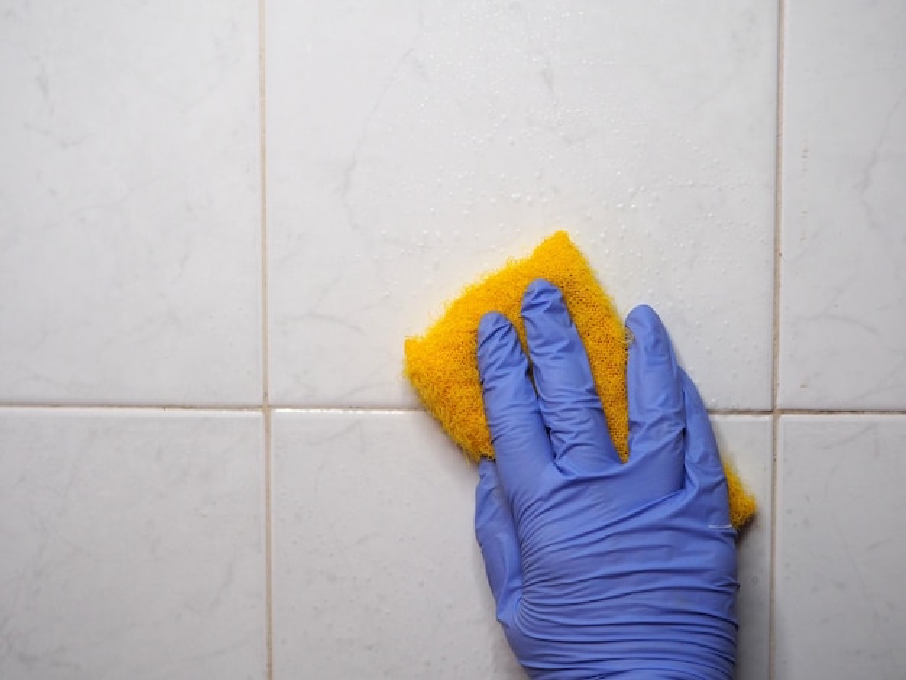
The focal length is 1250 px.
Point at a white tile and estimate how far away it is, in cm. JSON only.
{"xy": [421, 551], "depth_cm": 50.3}
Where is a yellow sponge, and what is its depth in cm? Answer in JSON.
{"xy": [504, 295], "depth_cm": 49.0}
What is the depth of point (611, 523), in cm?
47.7
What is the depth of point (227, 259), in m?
0.503
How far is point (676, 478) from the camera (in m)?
0.482
